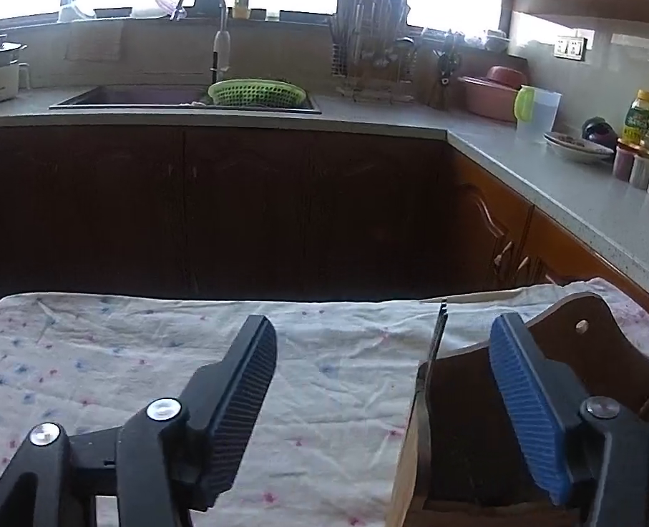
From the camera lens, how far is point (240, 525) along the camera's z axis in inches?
9.32

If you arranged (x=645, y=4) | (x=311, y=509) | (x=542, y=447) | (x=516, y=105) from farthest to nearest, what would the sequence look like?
(x=516, y=105)
(x=645, y=4)
(x=311, y=509)
(x=542, y=447)

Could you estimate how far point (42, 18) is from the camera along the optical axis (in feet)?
4.64

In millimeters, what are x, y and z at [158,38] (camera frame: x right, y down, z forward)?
(-631, -788, 1390)

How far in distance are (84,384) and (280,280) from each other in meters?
0.94

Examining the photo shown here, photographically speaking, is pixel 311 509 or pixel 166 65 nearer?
pixel 311 509

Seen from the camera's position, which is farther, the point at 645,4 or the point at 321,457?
the point at 645,4

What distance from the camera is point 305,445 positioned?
29.9cm

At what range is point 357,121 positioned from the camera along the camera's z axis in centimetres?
109.7

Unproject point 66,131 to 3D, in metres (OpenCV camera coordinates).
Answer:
(-0.689, -0.318, 0.985)

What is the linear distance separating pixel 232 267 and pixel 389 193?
18.79 inches

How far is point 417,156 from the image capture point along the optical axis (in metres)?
1.15

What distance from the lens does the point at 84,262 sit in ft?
3.78

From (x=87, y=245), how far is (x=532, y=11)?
1.76 m

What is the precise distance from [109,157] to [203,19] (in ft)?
2.28

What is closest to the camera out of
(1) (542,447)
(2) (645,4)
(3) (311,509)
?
(1) (542,447)

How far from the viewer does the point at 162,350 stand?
1.219ft

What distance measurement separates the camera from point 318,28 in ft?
4.55

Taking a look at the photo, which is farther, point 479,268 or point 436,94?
point 436,94

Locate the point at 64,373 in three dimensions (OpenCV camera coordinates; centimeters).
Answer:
(-22.2, 9.8, 32.3)

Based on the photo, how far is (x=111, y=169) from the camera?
104.9 cm

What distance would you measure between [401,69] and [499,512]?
1519mm

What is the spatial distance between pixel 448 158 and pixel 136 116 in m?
0.83
